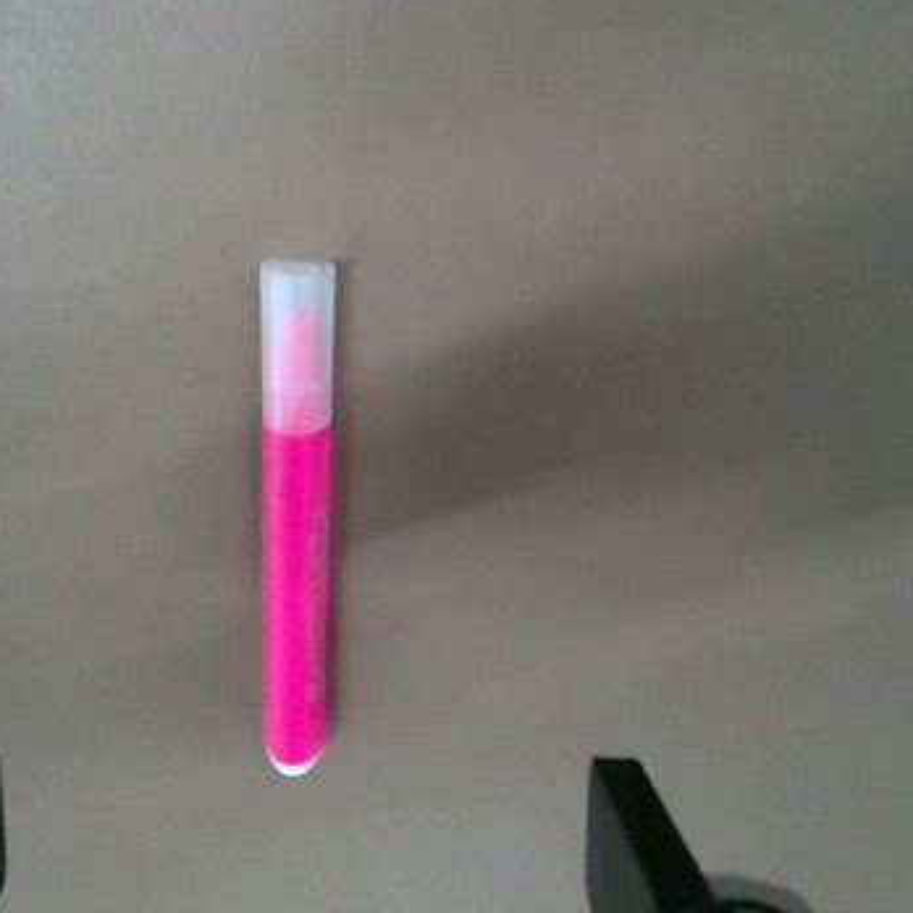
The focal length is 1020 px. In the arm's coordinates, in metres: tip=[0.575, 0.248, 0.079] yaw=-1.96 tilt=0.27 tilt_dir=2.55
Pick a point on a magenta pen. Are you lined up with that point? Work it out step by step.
Magenta pen: at (292, 541)
Going straight down, the gripper lands at: (345, 523)
Offset right in the picture ≈ -0.012 m
Offset up in the picture ≈ 0.000 m
Picture right, in the arm's axes = (cos(yaw), sin(yaw)) = (cos(-1.96), sin(-1.96)) = (-0.379, -0.925)
Picture up, in the arm's axes = (-sin(yaw), cos(yaw)) = (0.925, -0.379)
Move = offset right · picture right + offset up · picture up = -0.012 · (-0.379, -0.925) + 0.000 · (0.925, -0.379) = (0.005, 0.011) m
Target = tip + move = (0.575, 0.248) + (0.005, 0.011) = (0.580, 0.259) m
Length of the move = √(0.005² + 0.011²) = 0.012 m
Lined up (within 0.02 m)? 0.012 < 0.02, so yes
